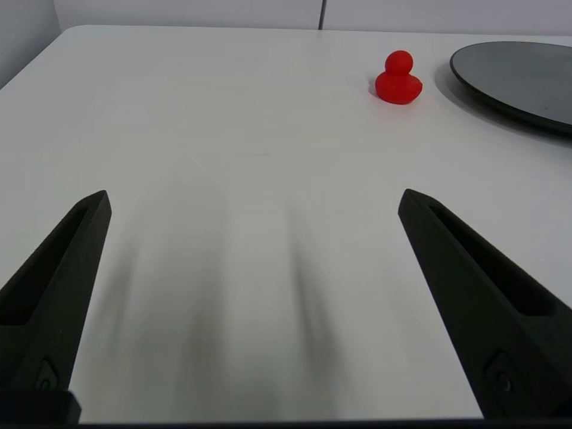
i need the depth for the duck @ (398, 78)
38.2 centimetres
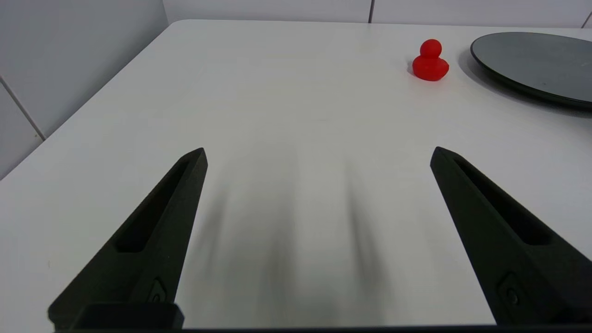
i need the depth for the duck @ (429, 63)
38.2 centimetres
